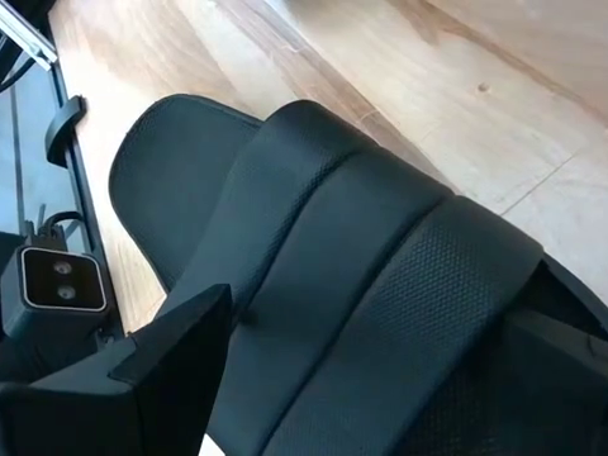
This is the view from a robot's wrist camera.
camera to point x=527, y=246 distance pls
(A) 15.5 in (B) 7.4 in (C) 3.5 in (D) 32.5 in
C
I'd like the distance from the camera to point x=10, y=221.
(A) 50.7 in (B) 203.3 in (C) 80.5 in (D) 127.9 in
C
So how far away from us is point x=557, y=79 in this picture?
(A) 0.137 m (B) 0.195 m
A
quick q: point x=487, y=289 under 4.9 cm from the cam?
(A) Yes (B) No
B
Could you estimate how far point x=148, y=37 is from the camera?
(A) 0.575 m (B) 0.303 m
B
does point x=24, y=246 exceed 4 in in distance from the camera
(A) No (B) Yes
B
